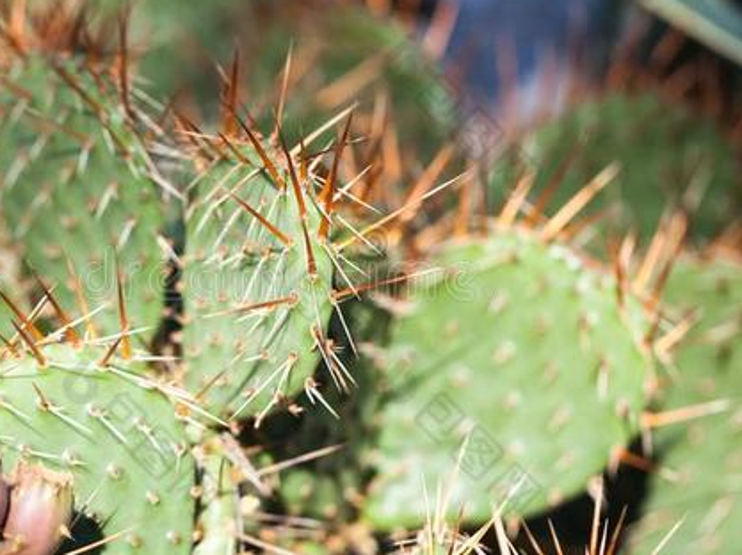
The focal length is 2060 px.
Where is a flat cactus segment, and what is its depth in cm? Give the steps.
Location: (504, 383)
Edge pixels: (383, 525), (596, 269)
Apparent span = √((596 - 383)² + (525 - 269)²) = 333 px
Physical span ≈ 11.4 cm
Depth = focal length · physical span / apparent span = 2060 · 11.4 / 333 = 70.5 cm
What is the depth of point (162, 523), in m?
0.610
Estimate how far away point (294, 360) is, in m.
0.609
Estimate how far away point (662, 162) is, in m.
0.883
